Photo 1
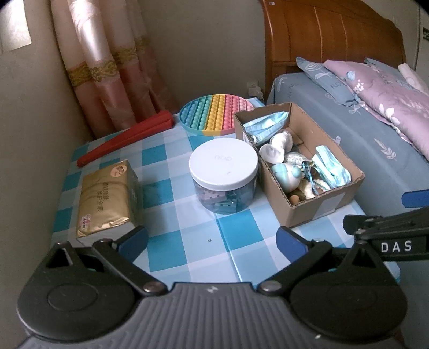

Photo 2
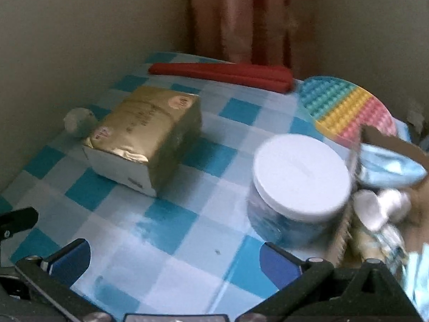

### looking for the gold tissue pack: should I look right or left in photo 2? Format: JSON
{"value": "left"}

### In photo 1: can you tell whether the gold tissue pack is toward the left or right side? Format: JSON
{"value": "left"}

